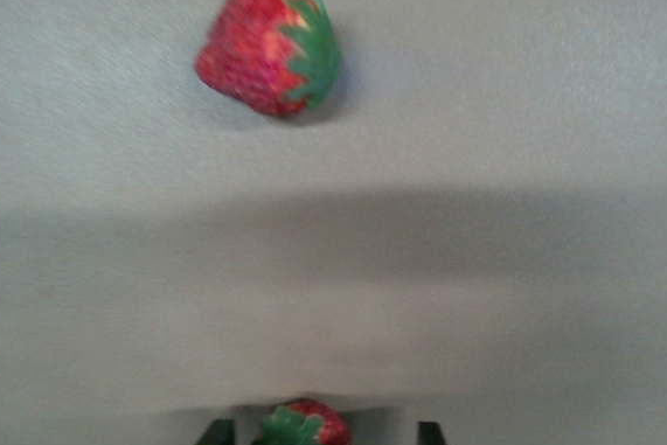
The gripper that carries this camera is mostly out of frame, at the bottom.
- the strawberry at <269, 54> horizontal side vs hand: left
